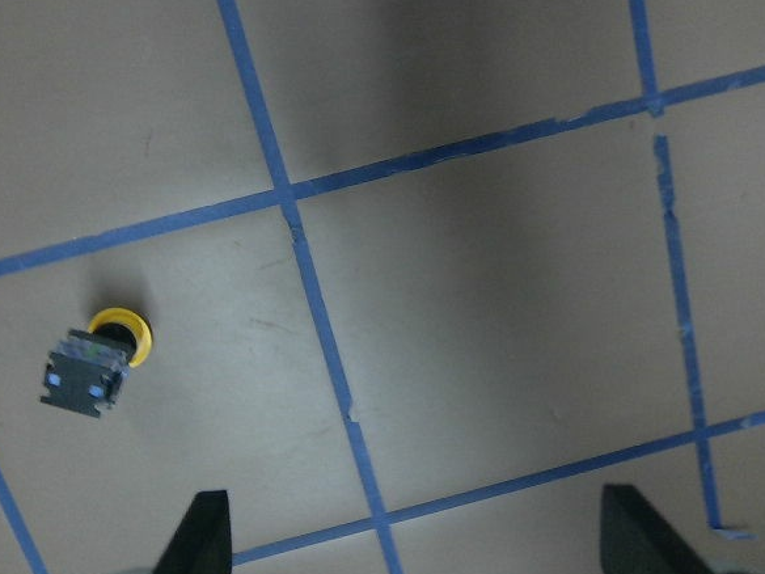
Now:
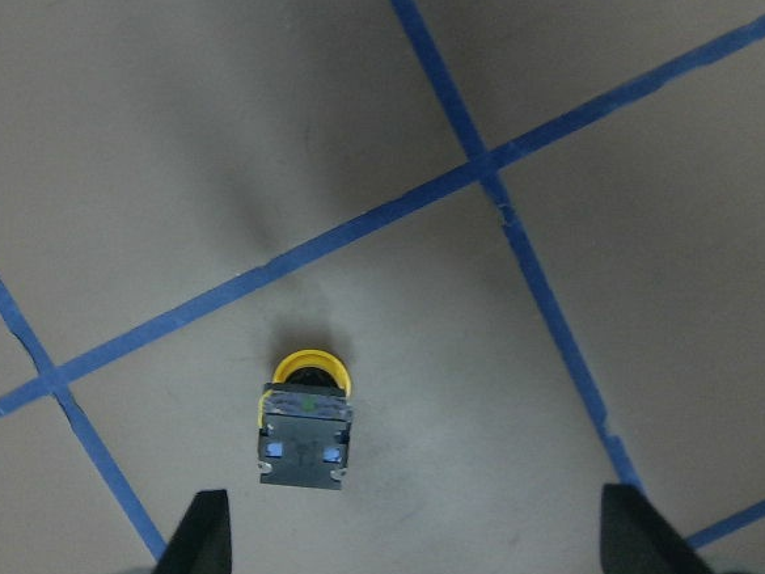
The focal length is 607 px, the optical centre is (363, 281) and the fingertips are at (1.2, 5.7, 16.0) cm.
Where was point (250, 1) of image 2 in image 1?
[121, 24]
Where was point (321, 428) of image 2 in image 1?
[91, 371]
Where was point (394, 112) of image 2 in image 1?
[221, 138]
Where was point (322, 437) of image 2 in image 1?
[91, 377]
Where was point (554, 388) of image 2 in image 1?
[315, 377]
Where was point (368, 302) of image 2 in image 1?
[176, 281]
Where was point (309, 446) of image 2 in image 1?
[80, 382]
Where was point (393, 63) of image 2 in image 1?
[227, 99]
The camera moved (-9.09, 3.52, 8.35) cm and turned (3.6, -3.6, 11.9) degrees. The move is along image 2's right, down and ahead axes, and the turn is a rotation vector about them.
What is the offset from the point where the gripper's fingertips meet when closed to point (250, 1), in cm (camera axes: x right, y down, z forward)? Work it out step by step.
Same point in image 1: (121, 24)
Lens distortion: small
Without the rotation = (121, 24) rotated by (-3.6, 3.6, -11.9) degrees = (127, 122)
Parallax in x = 127 - 250 = -123 px
Pixels from centre = 127 - 363 = -236 px
Depth = (focal length × move right - pixels from centre × move ahead) / parallax = (607 × (-9.09) - (-236) × 8.35) / (-123) = (-5517.63 - (-1970.6)) / (-123) = -3547.03 / (-123) = 28.8 cm
Right of the camera = (x - centre x) × depth / focal length = (250 - 363) × 28.8 / 607 = -5.4 cm
Down from the camera = (y - centre y) × depth / focal length = (1 - 281) × 28.8 / 607 = -13.3 cm
Offset = (right, down, depth) - fingertips = (-5.4, -13.3, 28.8) - (1.2, 5.7, 16.0) = (-6.6, -19.0, 12.8) cm
Is that point where the fingertips would close? no
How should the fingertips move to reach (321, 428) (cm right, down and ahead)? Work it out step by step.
Same point in image 1: (91, 371)
Lens distortion: small
Without the rotation = (91, 371) rotated by (-3.6, 3.6, -11.9) degrees = (160, 457)
Parallax in x = 160 - 321 = -161 px
Pixels from centre = 160 - 363 = -203 px
Depth = (focal length × move right - pixels from centre × move ahead) / parallax = (607 × (-9.09) - (-203) × 8.35) / (-161) = (-5517.63 - (-1695.05)) / (-161) = -3822.58 / (-161) = 23.7 cm
Right of the camera = (x - centre x) × depth / focal length = (321 - 363) × 23.7 / 607 = -1.6 cm
Down from the camera = (y - centre y) × depth / focal length = (428 - 281) × 23.7 / 607 = 5.7 cm
Offset = (right, down, depth) - fingertips = (-1.6, 5.7, 23.7) - (1.2, 5.7, 16.0) = (-2.8, 0.0, 7.7) cm
Is that point where the fingertips would close? no
